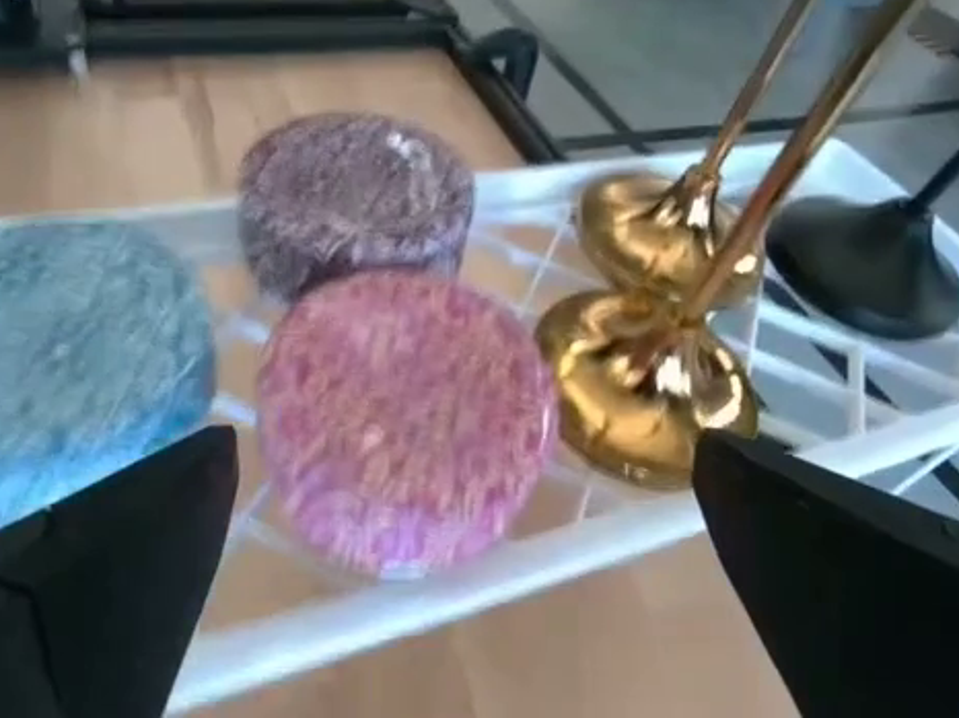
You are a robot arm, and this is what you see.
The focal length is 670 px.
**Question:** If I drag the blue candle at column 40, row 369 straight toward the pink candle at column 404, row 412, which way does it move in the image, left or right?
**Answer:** right

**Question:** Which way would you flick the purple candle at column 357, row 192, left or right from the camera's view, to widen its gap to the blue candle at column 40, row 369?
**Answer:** right

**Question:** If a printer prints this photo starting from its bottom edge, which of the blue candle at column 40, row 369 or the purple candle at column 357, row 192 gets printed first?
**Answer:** the blue candle

